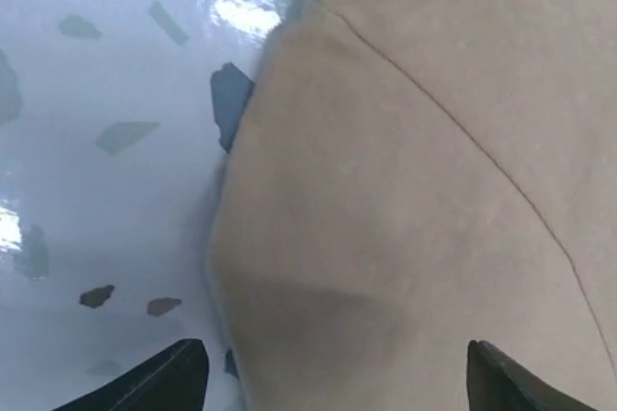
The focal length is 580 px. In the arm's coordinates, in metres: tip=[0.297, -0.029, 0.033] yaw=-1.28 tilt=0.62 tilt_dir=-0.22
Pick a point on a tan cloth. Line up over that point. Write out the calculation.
Tan cloth: pixel (536, 133)
Spot straight below the gripper: (308, 313)
Error right in the picture ≈ 0.074 m
Error up in the picture ≈ 0.051 m
Picture right, in the arm's axes = (cos(yaw), sin(yaw)) = (cos(-1.28), sin(-1.28)) = (0.287, -0.958)
Picture up, in the arm's axes = (-sin(yaw), cos(yaw)) = (0.958, 0.287)
Move = error right × picture right + error up × picture up = 0.074 × (0.287, -0.958) + 0.051 × (0.958, 0.287) = (0.070, -0.056) m
Goal = tip + move = (0.297, -0.029) + (0.070, -0.056) = (0.367, -0.085) m
Length of the move = √(0.070² + (-0.056)²) = 0.090 m
Lined up before the move (within 0.02 m)? 0.090 ≥ 0.02, so no
